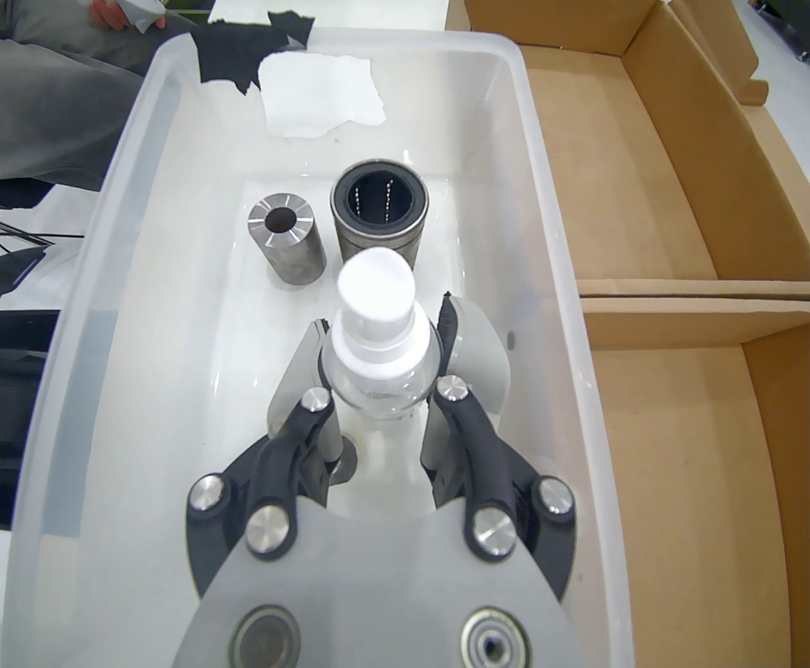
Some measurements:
(1) How far away from the viewer does the metal cylinder sit (mm)?
Solution: 172
(2) How far away from the viewer does the bearing sit (mm)?
Solution: 188
(3) How wide do my fingers need to spread to hold the metal cylinder (mm)?
Solution: 36
(4) Figure out the length of the metal cylinder. Measure in mm.
Solution: 60
